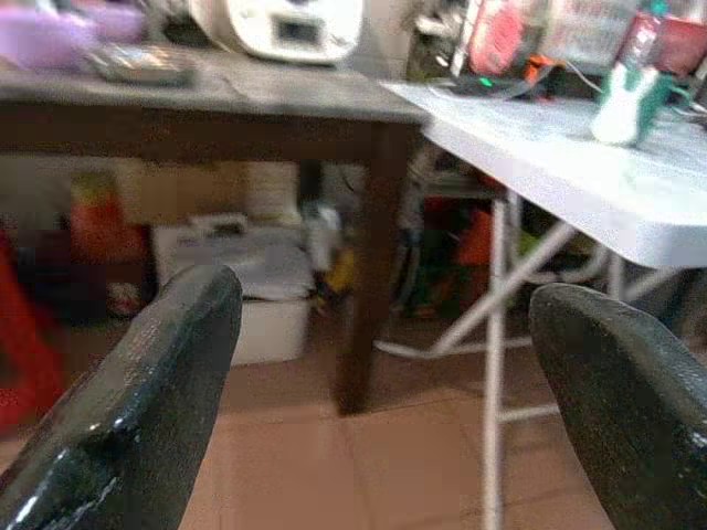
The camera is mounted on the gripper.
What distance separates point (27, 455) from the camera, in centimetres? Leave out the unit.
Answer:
5.4
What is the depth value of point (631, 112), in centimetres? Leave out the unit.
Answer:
61.8
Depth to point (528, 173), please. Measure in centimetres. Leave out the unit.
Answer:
53.0
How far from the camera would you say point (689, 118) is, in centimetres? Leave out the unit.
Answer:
103.2
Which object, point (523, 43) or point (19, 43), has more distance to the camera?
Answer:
point (523, 43)
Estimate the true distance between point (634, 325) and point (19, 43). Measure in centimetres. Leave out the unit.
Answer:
73.7
